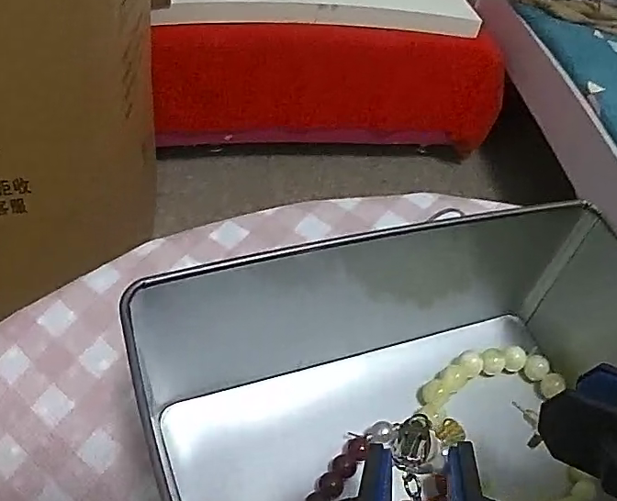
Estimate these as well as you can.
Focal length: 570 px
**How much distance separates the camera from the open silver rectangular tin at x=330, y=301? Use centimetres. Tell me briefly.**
Roughly 16 centimeters from the viewpoint.

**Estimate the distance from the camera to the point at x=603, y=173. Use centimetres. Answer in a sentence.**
It's about 90 centimeters away.

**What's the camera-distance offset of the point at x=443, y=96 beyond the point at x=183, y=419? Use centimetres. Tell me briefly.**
by 103 centimeters

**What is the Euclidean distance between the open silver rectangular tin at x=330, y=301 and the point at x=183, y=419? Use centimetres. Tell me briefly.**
6 centimeters or so.

